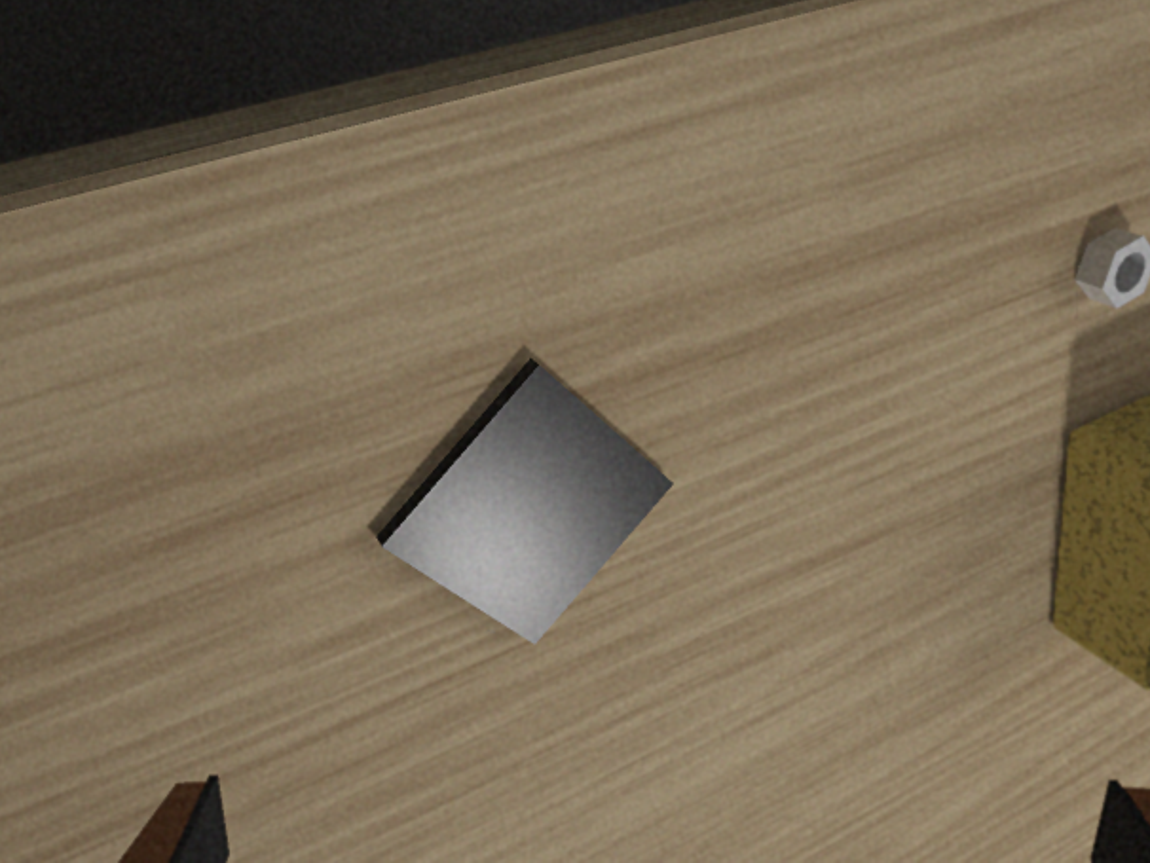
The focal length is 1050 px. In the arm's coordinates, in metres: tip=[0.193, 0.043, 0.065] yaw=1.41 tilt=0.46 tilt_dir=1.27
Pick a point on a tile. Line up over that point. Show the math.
Tile: pixel (526, 505)
Spot straight below the gripper: (384, 439)
Offset right in the image ≈ 0.027 m
Offset up in the image ≈ -0.019 m
Image right, in the arm's axes = (cos(yaw), sin(yaw)) = (cos(1.41), sin(1.41)) = (0.160, 0.987)
Image up, in the arm's axes = (-sin(yaw), cos(yaw)) = (-0.987, 0.160)
Move = offset right · image right + offset up · image up = 0.027 · (0.160, 0.987) + (-0.019) · (-0.987, 0.160) = (0.023, 0.024) m
Target = tip + move = (0.193, 0.043) + (0.023, 0.024) = (0.216, 0.067) m
Length of the move = √(0.023² + 0.024²) = 0.033 m
Already lined up (within 0.02 m)? 0.033 ≥ 0.02, so no
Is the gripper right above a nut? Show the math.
Nut: pixel (1116, 268)
Spot straight below the gripper: (384, 439)
Offset right in the image ≈ 0.184 m
Offset up in the image ≈ 0.011 m
Image right, in the arm's axes = (cos(yaw), sin(yaw)) = (cos(1.41), sin(1.41)) = (0.160, 0.987)
Image up, in the arm's axes = (-sin(yaw), cos(yaw)) = (-0.987, 0.160)
Move = offset right · image right + offset up · image up = 0.184 · (0.160, 0.987) + 0.011 · (-0.987, 0.160) = (0.019, 0.183) m
Target = tip + move = (0.193, 0.043) + (0.019, 0.183) = (0.212, 0.226) m
Length of the move = √(0.019² + 0.183²) = 0.184 m
Lined up (within 0.02 m)? 0.184 ≥ 0.02, so no
